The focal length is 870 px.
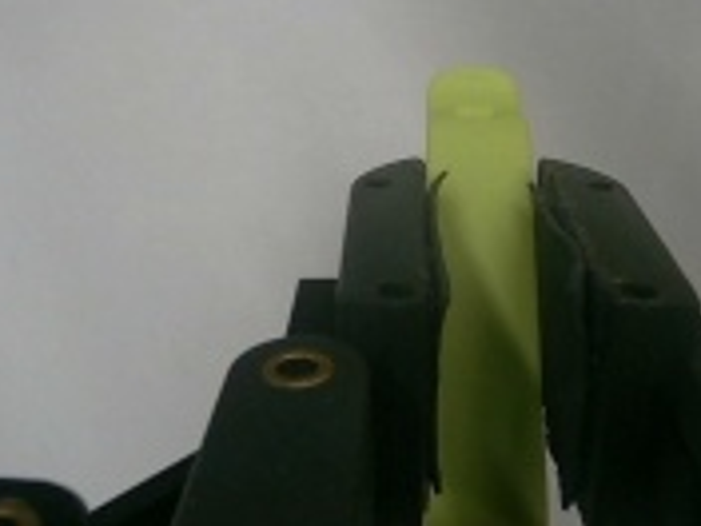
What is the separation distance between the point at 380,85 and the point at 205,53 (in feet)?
0.123

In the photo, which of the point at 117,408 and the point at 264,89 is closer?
the point at 117,408

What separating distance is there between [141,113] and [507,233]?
0.102m

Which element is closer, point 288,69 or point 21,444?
point 21,444

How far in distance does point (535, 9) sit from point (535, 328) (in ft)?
0.354

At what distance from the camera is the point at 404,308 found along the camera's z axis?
0.248 ft

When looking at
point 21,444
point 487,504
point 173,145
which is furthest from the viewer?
point 173,145

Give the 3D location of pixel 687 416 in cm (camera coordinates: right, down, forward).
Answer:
(2.7, 1.2, 6.8)

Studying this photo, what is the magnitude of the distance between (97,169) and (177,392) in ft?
0.161

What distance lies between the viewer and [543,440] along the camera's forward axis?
86 mm

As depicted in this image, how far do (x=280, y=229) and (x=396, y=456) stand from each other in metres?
0.085

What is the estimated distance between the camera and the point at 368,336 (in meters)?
0.077

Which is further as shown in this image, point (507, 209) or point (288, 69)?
point (288, 69)

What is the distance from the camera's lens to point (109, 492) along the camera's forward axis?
138 millimetres

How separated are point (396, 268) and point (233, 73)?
0.107 metres

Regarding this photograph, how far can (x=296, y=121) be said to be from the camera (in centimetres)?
16.9

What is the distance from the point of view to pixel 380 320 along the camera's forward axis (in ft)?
0.250

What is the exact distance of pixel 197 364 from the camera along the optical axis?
0.148 metres

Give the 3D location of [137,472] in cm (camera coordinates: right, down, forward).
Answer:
(-3.3, 3.3, 14.0)

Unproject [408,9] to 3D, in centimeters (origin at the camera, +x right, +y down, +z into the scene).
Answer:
(1.2, -5.4, 18.0)

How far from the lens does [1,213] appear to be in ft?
0.542

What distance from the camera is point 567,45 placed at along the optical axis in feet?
0.565

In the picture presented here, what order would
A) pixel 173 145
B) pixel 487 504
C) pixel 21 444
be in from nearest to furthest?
pixel 487 504 → pixel 21 444 → pixel 173 145
